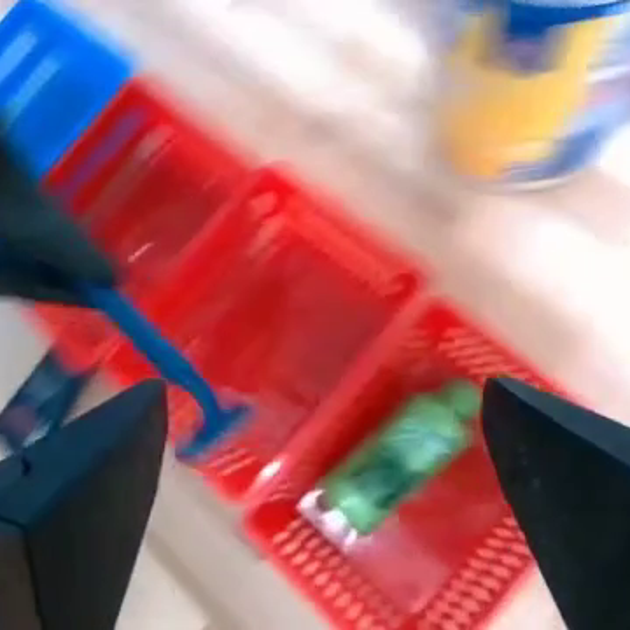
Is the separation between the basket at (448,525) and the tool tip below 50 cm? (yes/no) yes
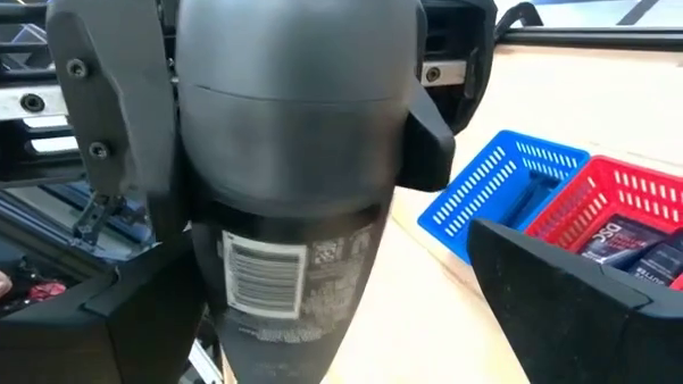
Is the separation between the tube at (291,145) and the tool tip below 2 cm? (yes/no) no
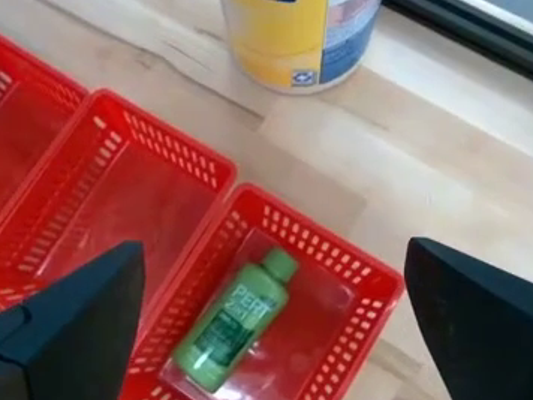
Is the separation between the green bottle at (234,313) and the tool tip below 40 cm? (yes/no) yes
